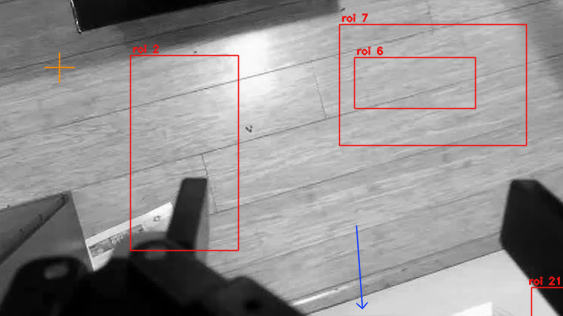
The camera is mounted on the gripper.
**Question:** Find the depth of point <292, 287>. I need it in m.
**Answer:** 1.34

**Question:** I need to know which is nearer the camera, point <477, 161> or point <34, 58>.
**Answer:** point <34, 58>

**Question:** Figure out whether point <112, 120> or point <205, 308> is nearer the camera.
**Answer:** point <205, 308>

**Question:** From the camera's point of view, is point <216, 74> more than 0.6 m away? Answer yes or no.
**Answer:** Yes.

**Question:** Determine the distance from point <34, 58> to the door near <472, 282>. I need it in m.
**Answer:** 1.11

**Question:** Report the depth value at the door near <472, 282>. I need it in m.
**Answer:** 1.31

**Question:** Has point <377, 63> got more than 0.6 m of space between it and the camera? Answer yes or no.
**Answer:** Yes.

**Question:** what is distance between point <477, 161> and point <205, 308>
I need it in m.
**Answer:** 1.42

